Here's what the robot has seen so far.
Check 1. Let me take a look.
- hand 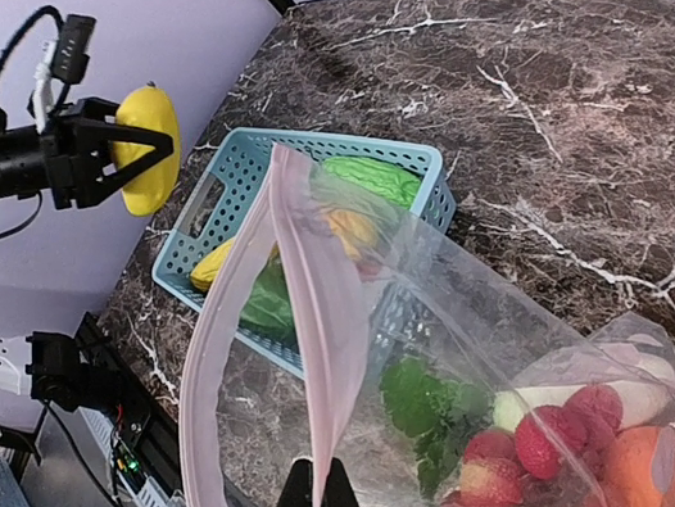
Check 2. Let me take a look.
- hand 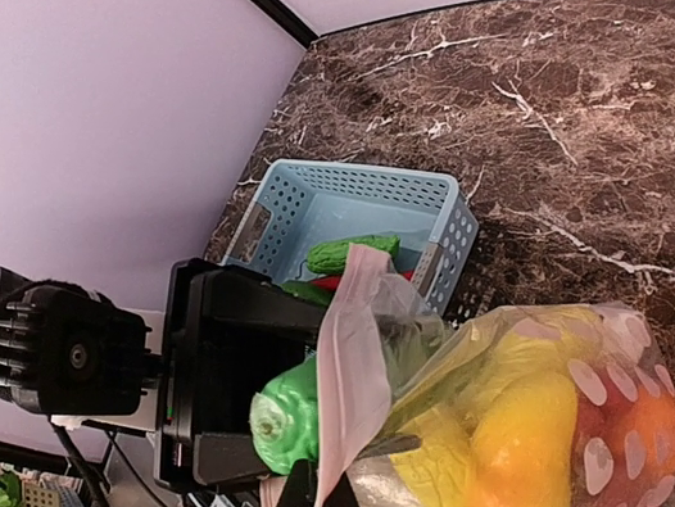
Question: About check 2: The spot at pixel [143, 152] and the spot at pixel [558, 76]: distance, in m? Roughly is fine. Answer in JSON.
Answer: {"result_m": 0.66}

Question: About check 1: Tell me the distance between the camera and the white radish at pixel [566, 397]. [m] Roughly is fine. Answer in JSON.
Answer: {"result_m": 0.24}

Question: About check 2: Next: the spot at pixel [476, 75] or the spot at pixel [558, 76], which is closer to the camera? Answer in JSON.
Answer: {"result": "spot at pixel [558, 76]"}

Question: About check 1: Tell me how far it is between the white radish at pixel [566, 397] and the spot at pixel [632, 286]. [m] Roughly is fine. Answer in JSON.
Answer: {"result_m": 0.12}

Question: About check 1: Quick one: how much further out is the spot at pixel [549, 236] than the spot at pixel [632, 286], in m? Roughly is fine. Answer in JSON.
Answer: {"result_m": 0.05}

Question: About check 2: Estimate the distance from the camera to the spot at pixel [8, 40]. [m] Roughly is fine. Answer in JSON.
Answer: {"result_m": 0.50}

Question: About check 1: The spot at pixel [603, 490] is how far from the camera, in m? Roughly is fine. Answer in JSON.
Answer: {"result_m": 0.20}

